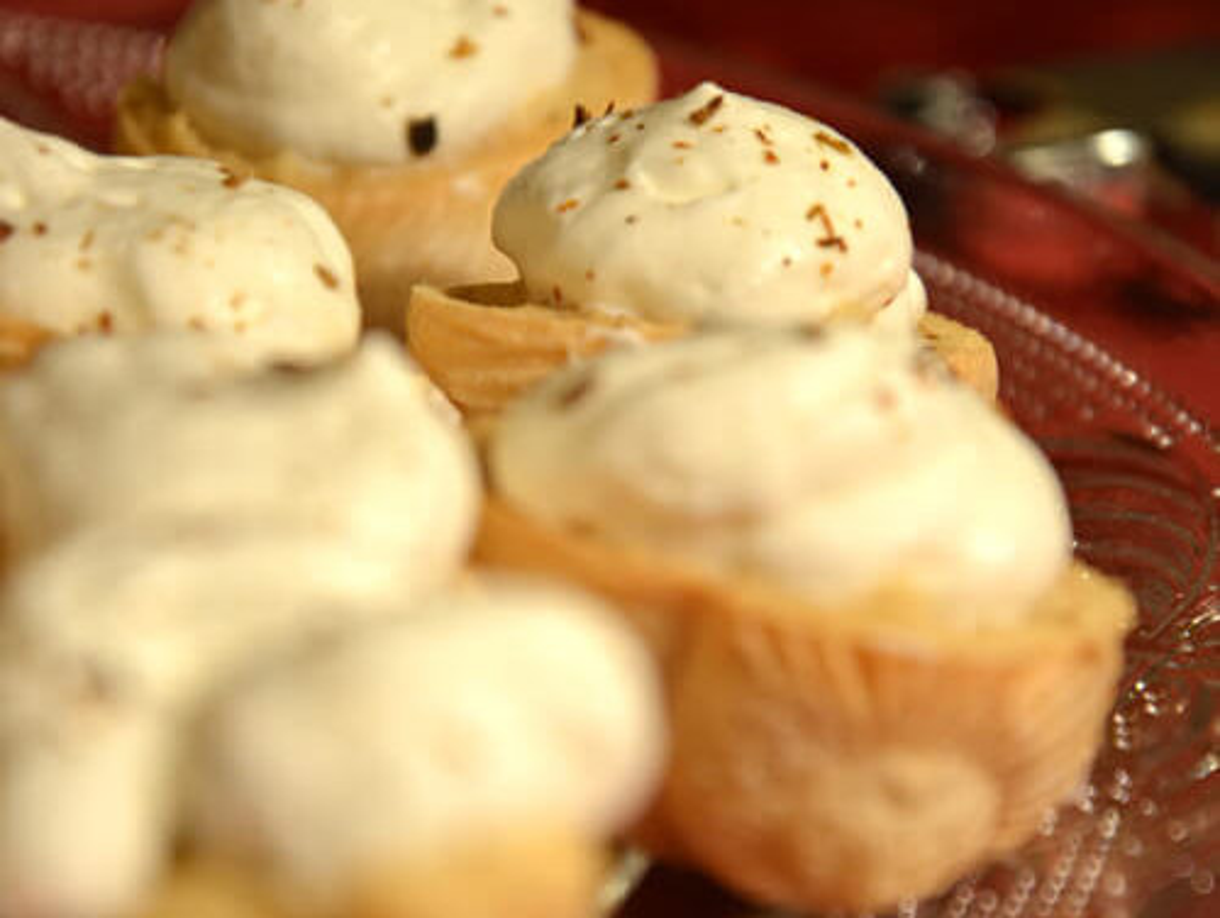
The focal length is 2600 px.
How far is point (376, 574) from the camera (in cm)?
15.8
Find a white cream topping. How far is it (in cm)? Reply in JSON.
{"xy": [794, 469], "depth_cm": 16.5}
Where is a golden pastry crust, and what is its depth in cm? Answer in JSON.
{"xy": [550, 338], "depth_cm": 19.6}
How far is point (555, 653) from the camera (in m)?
0.152
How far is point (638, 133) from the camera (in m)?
0.201
